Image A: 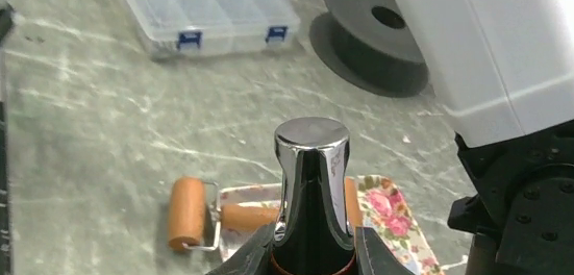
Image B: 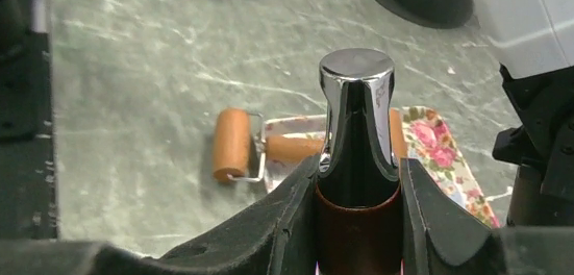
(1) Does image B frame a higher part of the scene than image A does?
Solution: No.
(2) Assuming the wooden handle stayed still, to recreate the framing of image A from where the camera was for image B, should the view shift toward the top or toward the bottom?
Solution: Toward the top.
